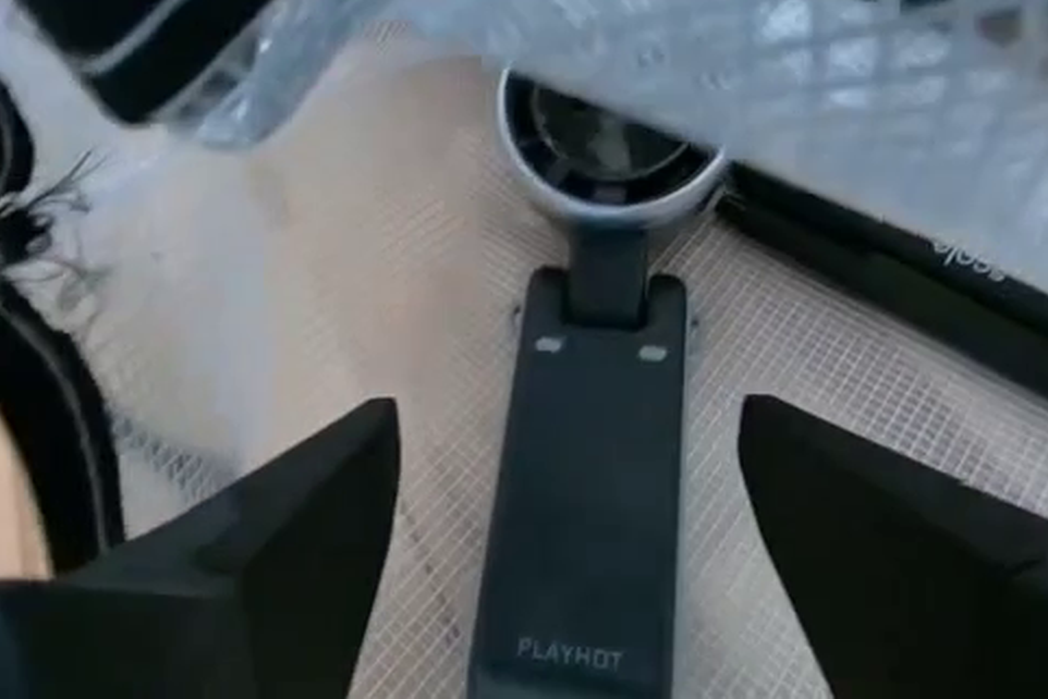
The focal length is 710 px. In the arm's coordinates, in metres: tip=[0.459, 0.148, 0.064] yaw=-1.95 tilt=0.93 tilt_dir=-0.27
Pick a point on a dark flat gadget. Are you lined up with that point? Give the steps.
Dark flat gadget: at (582, 504)
Spot straight below the gripper: (594, 522)
Offset right in the image: about -0.003 m
Offset up in the image: about 0.004 m
Image right, in the arm's axes = (cos(yaw), sin(yaw)) = (cos(-1.95), sin(-1.95)) = (-0.370, -0.929)
Image up, in the arm's axes = (-sin(yaw), cos(yaw)) = (0.929, -0.370)
Move = offset right * image right + offset up * image up = -0.003 * (-0.370, -0.929) + 0.004 * (0.929, -0.370) = (0.005, 0.001) m
Target = tip + move = (0.459, 0.148) + (0.005, 0.001) = (0.464, 0.149) m
Distance to move = sqrt(0.005^2 + 0.001^2) = 0.005 m
Lined up (within 0.02 m)? 0.005 < 0.02, so yes
